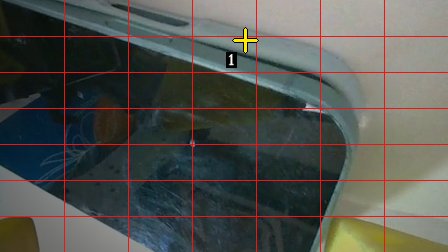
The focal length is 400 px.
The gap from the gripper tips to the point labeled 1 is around 48 mm.
